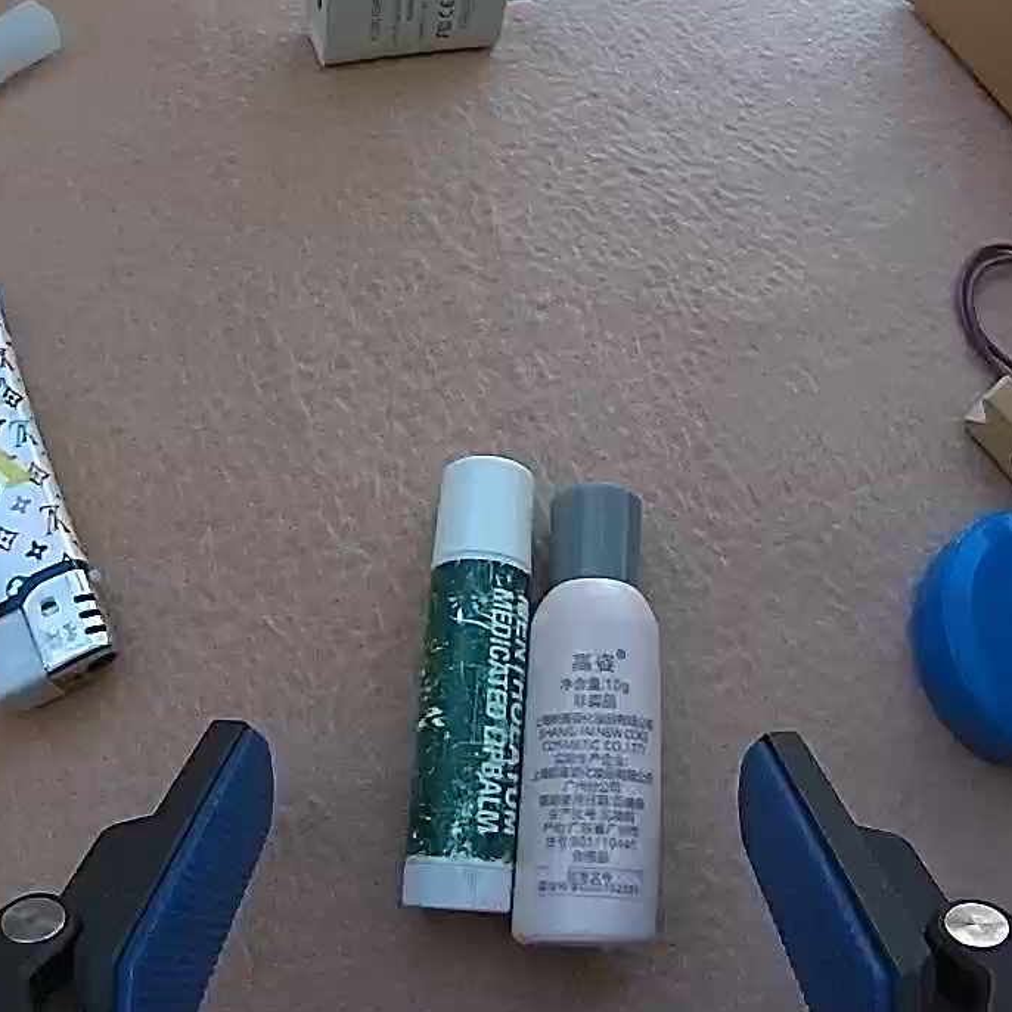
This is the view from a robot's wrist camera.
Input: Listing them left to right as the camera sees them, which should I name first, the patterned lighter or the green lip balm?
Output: the patterned lighter
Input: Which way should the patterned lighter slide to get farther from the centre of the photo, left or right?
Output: left
